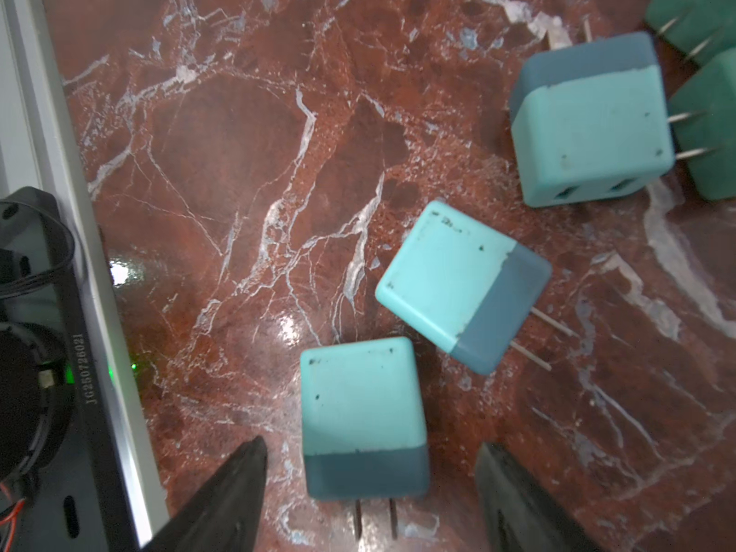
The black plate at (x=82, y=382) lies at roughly 14.3 cm from the camera.
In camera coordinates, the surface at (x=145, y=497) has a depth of 13.6 cm.
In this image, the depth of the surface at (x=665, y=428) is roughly 10.6 cm.
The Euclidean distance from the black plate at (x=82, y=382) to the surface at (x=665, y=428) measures 23.7 cm.
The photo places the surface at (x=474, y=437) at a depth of 11.7 cm.
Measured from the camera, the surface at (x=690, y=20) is 11.4 cm away.
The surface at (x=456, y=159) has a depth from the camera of 13.4 cm.
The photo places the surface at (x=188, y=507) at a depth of 6.7 cm.
